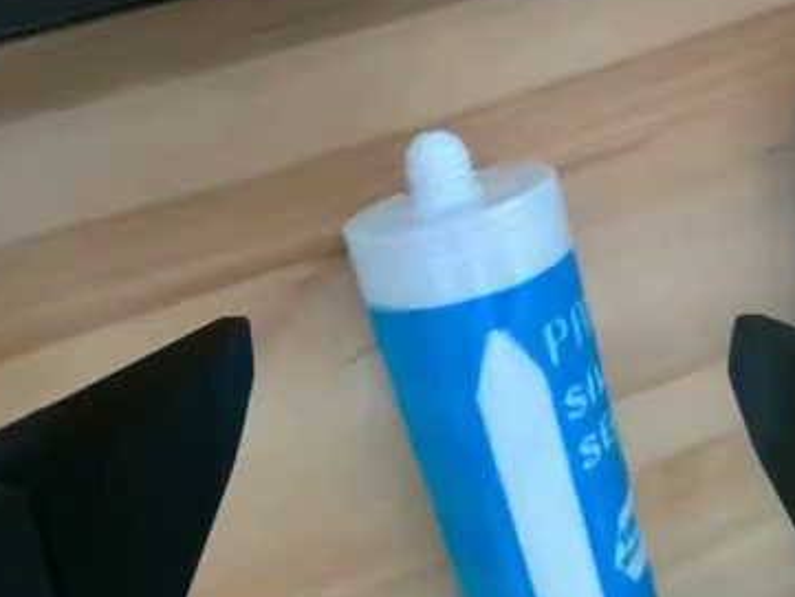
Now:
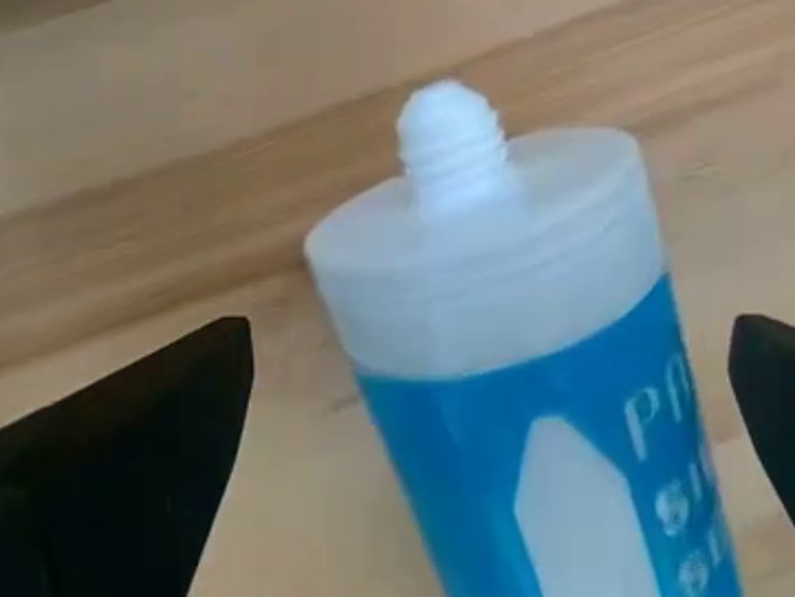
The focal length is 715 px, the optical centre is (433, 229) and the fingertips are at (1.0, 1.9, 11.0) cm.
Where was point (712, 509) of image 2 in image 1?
[604, 408]
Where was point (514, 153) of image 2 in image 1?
[478, 175]
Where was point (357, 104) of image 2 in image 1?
[357, 149]
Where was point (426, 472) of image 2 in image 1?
[417, 375]
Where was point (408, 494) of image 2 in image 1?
[398, 394]
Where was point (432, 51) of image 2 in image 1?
[413, 114]
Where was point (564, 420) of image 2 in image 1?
[507, 336]
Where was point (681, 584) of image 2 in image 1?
[581, 453]
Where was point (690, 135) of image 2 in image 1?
[591, 175]
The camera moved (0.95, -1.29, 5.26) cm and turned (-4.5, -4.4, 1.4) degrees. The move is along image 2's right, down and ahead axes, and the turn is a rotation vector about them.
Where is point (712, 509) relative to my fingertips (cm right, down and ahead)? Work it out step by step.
In image 1: (604, 408)
Lens distortion: small
Without the rotation = (604, 408) rotated by (4.5, 4.4, -1.4) degrees = (664, 348)
Parallax in y = 348 - 509 = -161 px
Pixels from centre = 348 - 229 = 119 px
Depth = (focal length · move down - pixels from centre · move ahead) / parallax = (715 · (-1.29) - 119 · 5.26) / (-161) = (-922.35 - 625.94) / (-161) = -1548.29 / (-161) = 9.6 cm
Right of the camera = (x - centre x) · depth / focal length = (712 - 433) · 9.6 / 715 = 3.7 cm
Down from the camera = (y - centre y) · depth / focal length = (509 - 229) · 9.6 / 715 = 3.8 cm
Offset = (right, down, depth) - fingertips = (3.7, 3.8, 9.6) - (1.0, 1.9, 11.0) = (2.7, 1.9, -1.4) cm
Would the fingertips close on that exact spot? maybe
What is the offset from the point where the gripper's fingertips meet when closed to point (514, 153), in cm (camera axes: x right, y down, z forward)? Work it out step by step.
In image 1: (478, 175)
Lens distortion: small
Without the rotation = (478, 175) rotated by (4.5, 4.4, -1.4) degrees = (532, 116)
Parallax in y = 116 - 153 = -37 px
Pixels from centre = 116 - 229 = -113 px
Depth = (focal length · move down - pixels from centre · move ahead) / parallax = (715 · (-1.29) - (-113) · 5.26) / (-37) = (-922.35 - (-594.38)) / (-37) = -327.97 / (-37) = 8.9 cm
Right of the camera = (x - centre x) · depth / focal length = (514 - 433) · 8.9 / 715 = 1.0 cm
Down from the camera = (y - centre y) · depth / focal length = (153 - 229) · 8.9 / 715 = -0.9 cm
Offset = (right, down, depth) - fingertips = (1.0, -0.9, 8.9) - (1.0, 1.9, 11.0) = (0.0, -2.8, -2.1) cm
Would the fingertips close on that exact spot? no
